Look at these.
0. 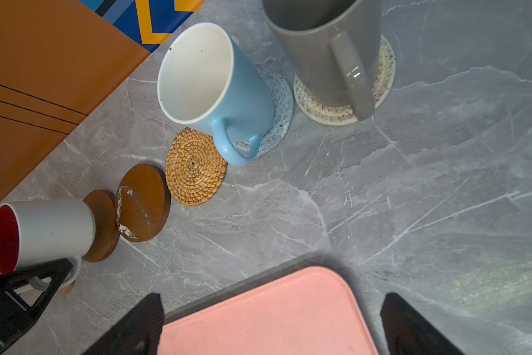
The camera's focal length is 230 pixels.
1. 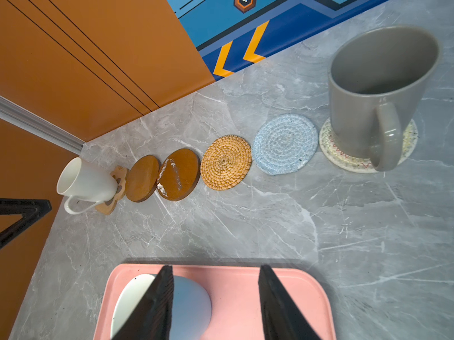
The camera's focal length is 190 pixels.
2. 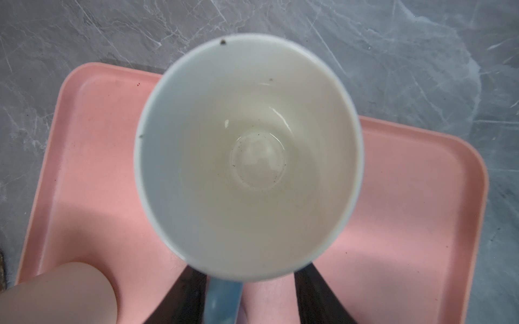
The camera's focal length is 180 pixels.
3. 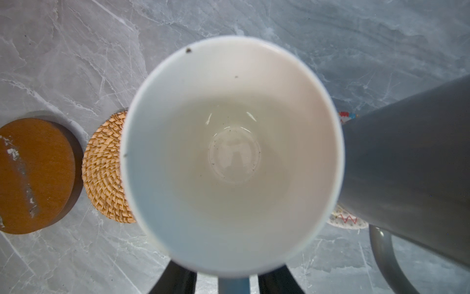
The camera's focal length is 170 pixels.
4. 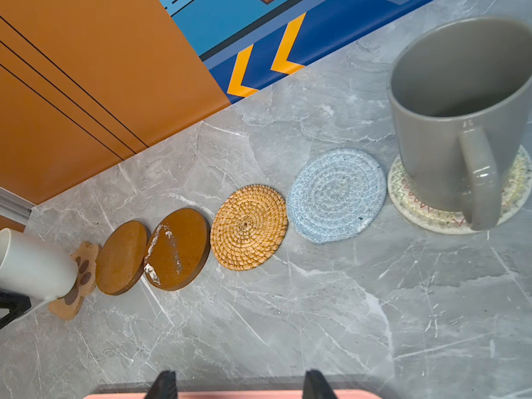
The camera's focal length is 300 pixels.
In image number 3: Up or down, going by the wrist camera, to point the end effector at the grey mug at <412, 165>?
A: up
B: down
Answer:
A
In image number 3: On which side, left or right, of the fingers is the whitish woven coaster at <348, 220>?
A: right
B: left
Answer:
A
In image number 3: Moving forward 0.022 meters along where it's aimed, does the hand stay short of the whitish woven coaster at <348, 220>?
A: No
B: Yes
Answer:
B
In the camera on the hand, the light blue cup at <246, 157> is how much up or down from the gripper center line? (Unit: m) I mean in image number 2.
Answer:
Up by 0.015 meters
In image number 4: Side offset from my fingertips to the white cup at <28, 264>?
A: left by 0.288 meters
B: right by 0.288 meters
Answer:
A
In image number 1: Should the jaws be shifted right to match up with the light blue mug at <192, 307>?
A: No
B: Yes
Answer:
A
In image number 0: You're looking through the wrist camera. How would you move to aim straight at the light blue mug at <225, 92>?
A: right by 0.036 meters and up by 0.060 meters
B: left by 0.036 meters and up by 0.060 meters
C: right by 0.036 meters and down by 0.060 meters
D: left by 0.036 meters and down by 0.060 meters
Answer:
B
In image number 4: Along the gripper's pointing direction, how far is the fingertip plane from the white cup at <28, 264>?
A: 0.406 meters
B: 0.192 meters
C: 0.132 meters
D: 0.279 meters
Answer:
D
